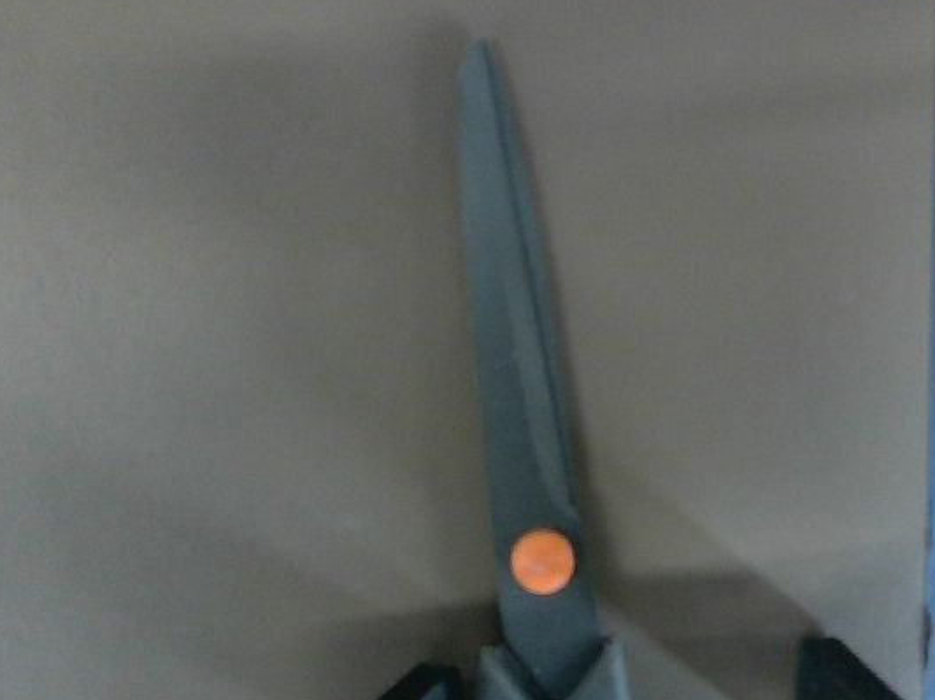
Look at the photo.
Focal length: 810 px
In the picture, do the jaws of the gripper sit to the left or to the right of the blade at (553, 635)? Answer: right
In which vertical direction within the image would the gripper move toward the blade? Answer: up
